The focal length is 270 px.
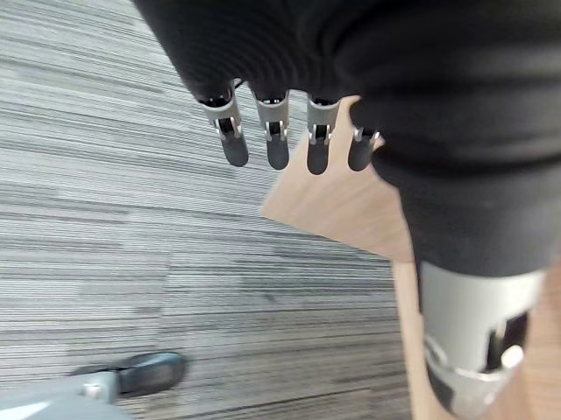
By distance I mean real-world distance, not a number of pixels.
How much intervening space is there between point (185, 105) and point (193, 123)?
0.06 m

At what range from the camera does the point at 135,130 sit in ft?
1.97

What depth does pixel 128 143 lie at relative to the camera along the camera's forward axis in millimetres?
585

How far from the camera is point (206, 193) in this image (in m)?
0.60

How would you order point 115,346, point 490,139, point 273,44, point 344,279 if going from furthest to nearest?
point 344,279, point 115,346, point 273,44, point 490,139

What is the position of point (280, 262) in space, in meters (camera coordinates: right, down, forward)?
(-0.012, 0.079, 0.592)

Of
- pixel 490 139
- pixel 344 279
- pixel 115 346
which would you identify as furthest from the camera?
pixel 344 279

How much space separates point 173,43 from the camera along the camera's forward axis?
7.3 centimetres

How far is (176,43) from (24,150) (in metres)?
0.66

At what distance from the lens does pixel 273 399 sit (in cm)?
51.0

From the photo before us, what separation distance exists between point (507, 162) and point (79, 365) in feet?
1.89

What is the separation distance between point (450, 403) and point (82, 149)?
693 mm

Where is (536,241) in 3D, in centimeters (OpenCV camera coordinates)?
(4.9, 0.3, 5.4)

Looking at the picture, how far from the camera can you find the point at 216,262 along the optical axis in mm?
550

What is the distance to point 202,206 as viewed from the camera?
58.2 cm

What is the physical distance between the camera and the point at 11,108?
54.7cm

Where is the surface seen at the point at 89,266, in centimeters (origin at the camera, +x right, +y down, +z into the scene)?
(-34.3, 7.1, 48.0)

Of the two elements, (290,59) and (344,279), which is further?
(344,279)

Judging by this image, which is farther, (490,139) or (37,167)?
(37,167)

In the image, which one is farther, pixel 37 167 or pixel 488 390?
pixel 37 167

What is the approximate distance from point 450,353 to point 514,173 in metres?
0.05

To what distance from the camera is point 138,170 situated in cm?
57.2

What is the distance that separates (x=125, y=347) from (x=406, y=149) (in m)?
0.54
